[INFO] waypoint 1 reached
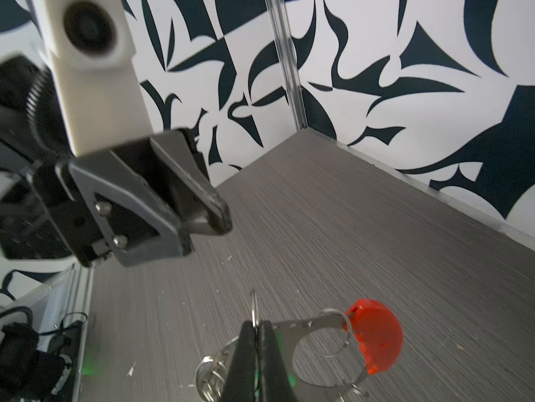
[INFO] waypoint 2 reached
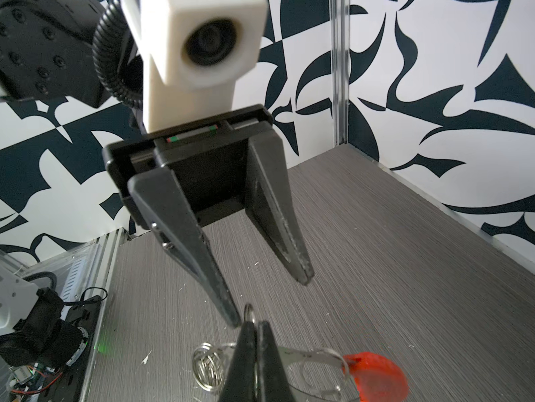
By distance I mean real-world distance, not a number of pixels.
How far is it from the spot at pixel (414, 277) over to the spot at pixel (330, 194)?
23.7 centimetres
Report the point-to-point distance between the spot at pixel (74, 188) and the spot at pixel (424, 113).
80.1 centimetres
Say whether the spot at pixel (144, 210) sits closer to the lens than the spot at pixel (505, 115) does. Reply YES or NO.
YES
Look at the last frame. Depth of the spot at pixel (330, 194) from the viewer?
54.7 centimetres
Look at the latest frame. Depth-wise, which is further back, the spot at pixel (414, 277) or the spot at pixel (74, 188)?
The spot at pixel (74, 188)
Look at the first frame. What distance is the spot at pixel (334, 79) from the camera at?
52.7 centimetres
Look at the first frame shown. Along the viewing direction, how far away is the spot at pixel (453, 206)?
39.1 centimetres
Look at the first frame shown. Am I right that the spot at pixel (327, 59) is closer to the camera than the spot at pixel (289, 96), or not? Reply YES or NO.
YES
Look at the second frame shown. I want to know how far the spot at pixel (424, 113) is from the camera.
44.7 centimetres
